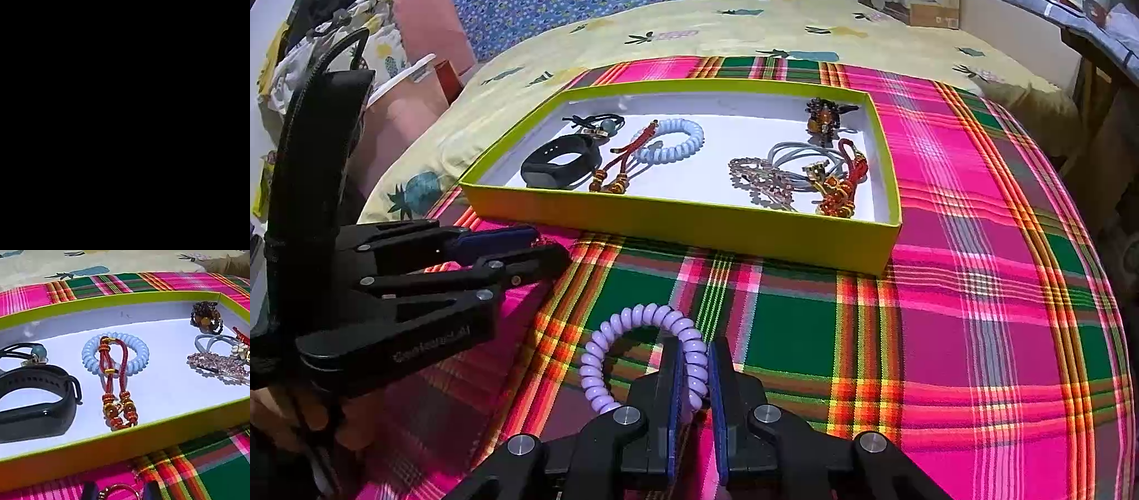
distance point (224,488) to the lime-green tray located at (107,448) (inches) ... 2.8
camera depth of point (214,401) (inches) ... 6.9
camera proximity point (102,331) vs the lime-green tray located at (107,448) ... lime-green tray located at (107,448)
